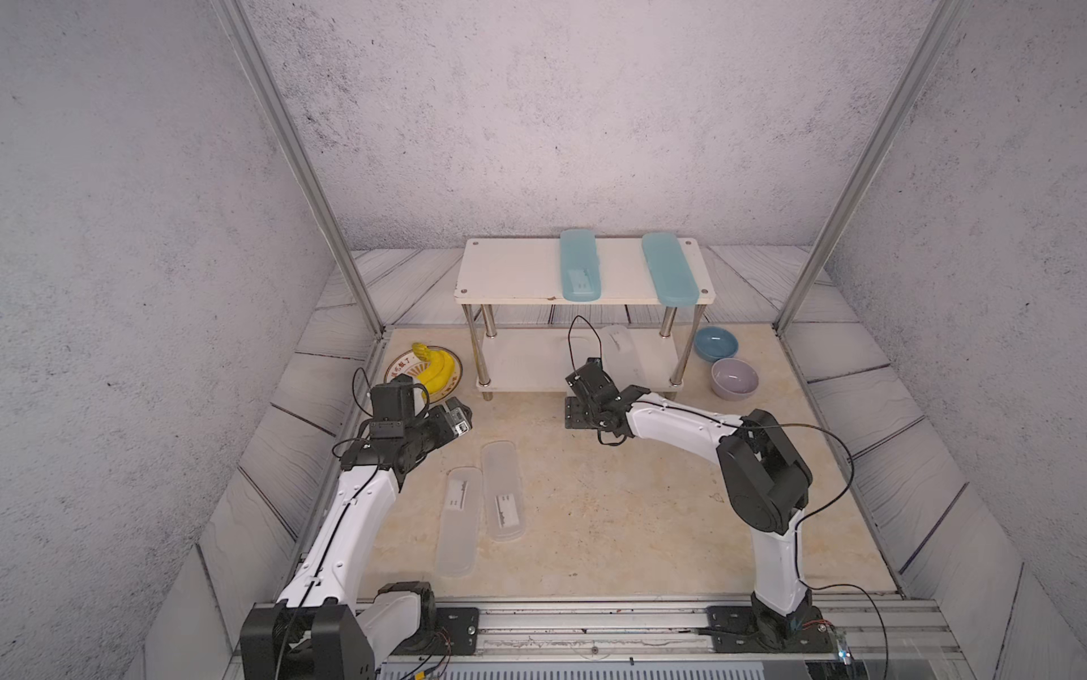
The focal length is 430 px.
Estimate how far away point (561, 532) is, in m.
0.864
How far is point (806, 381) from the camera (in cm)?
116.4
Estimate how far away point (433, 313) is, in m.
1.245
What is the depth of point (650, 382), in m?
1.026
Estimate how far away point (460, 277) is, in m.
0.856
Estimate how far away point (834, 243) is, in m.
1.037
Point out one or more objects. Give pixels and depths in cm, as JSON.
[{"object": "decorated round plate", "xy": [406, 362], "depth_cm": 114.5}, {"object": "white two-tier shelf", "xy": [523, 335], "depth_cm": 112.7}, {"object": "lilac ceramic bowl", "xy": [732, 379], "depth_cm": 108.1}, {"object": "yellow toy banana bunch", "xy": [437, 370], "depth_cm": 106.5}, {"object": "aluminium base rail", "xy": [887, 638], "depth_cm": 72.1}, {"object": "blue ceramic bowl", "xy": [713, 344], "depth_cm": 116.9}]
